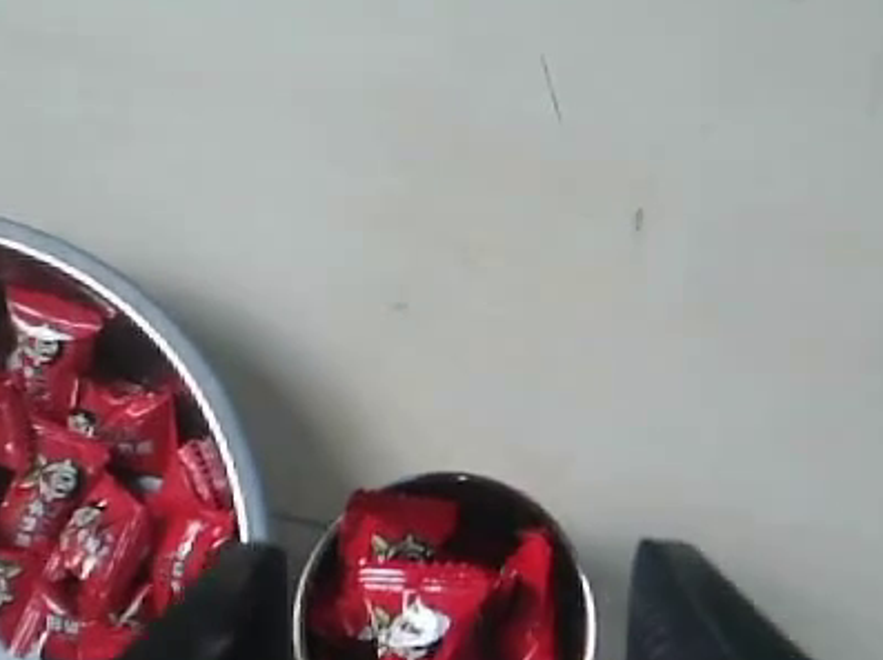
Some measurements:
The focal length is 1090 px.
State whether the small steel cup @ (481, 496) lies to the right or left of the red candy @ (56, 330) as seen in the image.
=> right
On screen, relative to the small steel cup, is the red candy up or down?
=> up
